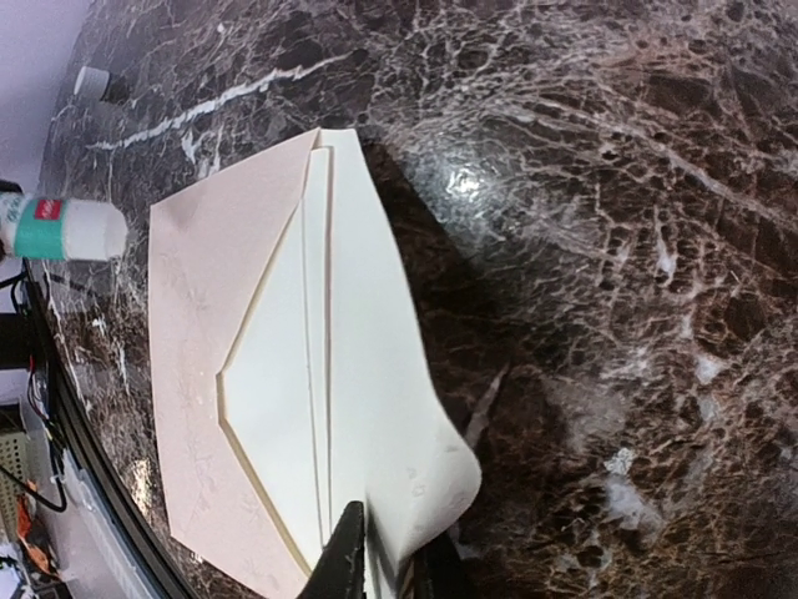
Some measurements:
### Setting something down next to the envelope @ (297,406) but not between the envelope @ (297,406) and the small white cap @ (92,81), which side of the envelope @ (297,406) should it go, left or right?
Options: right | left
right

### To get the small white cap @ (92,81) more centred, should the arm rotate the camera a bit right?
Options: yes | no
no

### If a horizontal line sweeps down the photo from its top edge, which would it touch first, the envelope @ (297,406) or the small white cap @ (92,81)?
Options: the small white cap | the envelope
the small white cap

